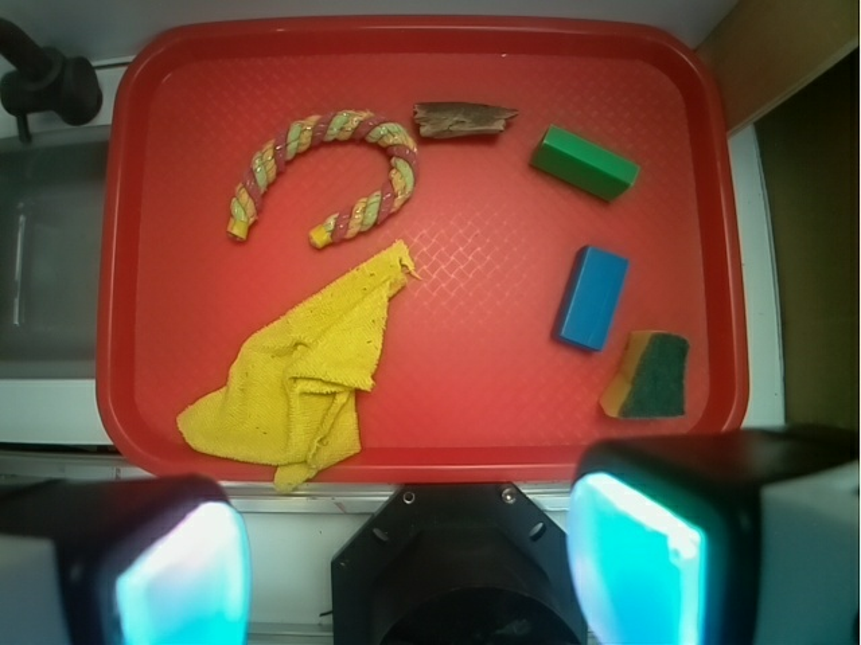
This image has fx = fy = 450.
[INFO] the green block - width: 1 inch.
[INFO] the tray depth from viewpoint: 11 inches.
